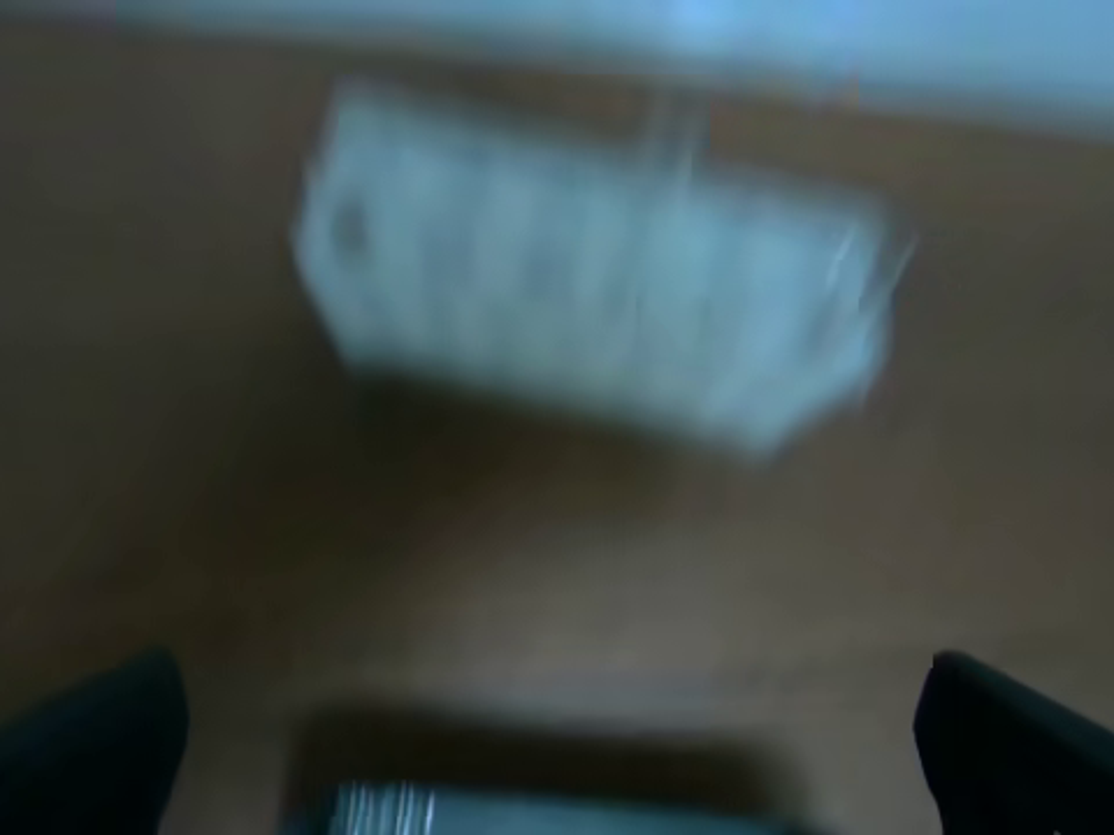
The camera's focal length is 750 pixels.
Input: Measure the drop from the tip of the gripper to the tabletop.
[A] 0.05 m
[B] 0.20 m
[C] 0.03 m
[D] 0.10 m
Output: B
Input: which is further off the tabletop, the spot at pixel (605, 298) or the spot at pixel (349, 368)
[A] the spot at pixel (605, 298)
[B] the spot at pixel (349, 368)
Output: A
